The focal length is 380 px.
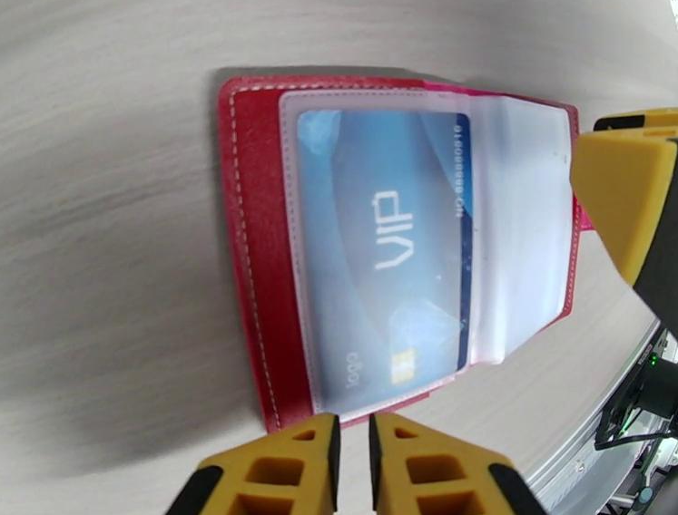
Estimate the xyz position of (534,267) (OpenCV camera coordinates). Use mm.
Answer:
(77, 4, 137)

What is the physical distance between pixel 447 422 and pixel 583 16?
24.1cm

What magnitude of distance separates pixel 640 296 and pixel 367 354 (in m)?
0.078

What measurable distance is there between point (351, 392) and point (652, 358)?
1.370 feet

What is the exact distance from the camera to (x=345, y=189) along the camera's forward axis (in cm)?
9.5

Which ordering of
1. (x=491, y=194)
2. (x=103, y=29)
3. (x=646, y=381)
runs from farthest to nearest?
(x=646, y=381)
(x=491, y=194)
(x=103, y=29)

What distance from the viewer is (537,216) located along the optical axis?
0.134 m

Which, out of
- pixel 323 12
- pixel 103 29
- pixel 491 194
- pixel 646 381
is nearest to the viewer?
pixel 103 29

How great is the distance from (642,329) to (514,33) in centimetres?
34.2

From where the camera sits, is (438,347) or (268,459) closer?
(268,459)

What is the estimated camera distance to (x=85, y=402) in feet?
0.257

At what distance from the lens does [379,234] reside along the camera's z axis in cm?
10.1

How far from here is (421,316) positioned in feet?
0.372

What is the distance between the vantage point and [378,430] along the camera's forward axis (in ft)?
0.259

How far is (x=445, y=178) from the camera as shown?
0.108 metres

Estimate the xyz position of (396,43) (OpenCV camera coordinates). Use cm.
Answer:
(1.7, -6.5, 10.2)

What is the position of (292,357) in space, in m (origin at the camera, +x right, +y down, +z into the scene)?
(-0.012, 0.027, 0.100)

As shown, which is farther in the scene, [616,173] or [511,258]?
[511,258]

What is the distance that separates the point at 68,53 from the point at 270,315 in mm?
86

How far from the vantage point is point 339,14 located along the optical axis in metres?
0.092

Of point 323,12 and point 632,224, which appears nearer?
point 632,224

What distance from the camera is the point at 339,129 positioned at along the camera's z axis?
0.301 feet

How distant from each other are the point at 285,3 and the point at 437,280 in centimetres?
9.2
